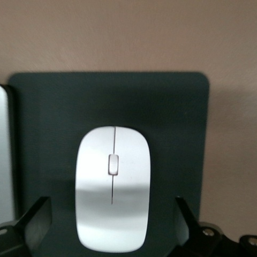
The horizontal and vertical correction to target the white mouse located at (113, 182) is 0 centimeters right and 2 centimeters up.
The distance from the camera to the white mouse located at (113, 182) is 17 centimeters.
